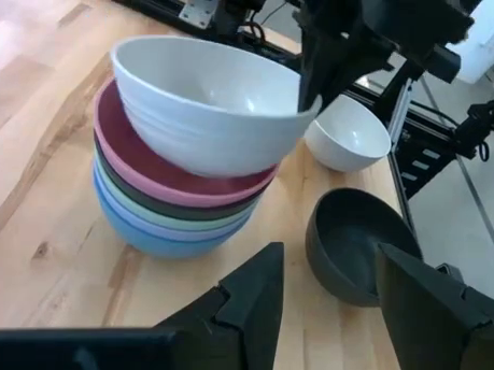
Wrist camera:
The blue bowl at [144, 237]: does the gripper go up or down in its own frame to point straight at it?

Down

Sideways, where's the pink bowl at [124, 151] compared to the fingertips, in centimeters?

Left by 13.5 cm

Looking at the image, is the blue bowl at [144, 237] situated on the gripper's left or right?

Left

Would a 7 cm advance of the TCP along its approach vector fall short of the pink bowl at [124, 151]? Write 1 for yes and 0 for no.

1

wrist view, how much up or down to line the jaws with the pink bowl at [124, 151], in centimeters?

Up by 0.2 cm

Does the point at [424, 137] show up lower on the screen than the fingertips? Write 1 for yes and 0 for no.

0

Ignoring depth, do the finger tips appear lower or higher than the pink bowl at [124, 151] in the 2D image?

Lower

